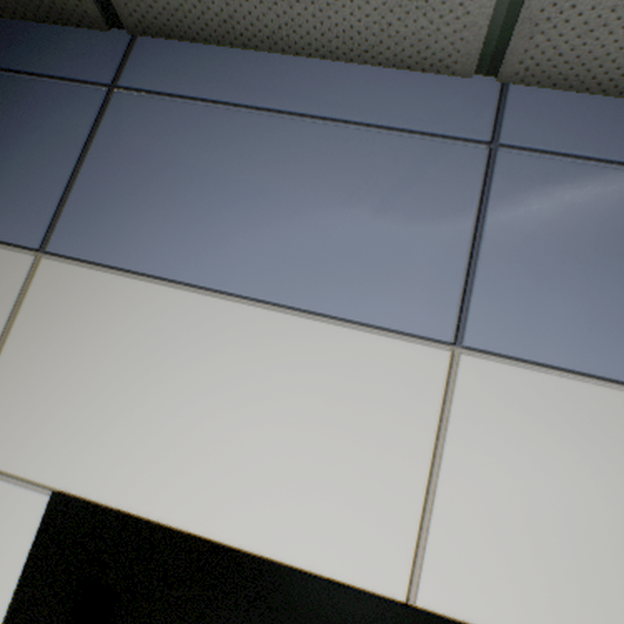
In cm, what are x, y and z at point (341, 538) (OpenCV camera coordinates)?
(5, 43, 104)

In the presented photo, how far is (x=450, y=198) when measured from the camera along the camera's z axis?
4.05ft

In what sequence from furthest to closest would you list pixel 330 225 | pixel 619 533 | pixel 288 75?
pixel 288 75, pixel 330 225, pixel 619 533

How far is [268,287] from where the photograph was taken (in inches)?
47.3

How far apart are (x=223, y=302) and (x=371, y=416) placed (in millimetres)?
410

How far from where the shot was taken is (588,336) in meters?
1.12

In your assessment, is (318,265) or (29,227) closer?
(318,265)

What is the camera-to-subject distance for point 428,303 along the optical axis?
116 cm

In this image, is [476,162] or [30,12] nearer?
[476,162]

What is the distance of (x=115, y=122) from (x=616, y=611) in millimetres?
1518

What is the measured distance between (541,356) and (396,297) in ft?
1.03

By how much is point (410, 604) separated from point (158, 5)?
148cm

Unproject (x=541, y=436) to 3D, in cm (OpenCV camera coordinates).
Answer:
(44, 24, 107)

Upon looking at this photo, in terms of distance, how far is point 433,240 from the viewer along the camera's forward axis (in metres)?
1.21

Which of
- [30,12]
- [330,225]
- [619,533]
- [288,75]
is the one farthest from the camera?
[30,12]

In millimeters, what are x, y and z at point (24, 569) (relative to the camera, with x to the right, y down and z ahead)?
(-566, 504, 1024)

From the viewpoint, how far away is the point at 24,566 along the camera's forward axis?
1025mm

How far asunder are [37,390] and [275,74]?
0.98 metres

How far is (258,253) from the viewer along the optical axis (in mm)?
1226

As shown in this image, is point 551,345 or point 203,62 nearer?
point 551,345

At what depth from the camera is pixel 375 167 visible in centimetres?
127

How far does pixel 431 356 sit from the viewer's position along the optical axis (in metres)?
1.13

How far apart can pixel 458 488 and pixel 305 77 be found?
3.42 ft
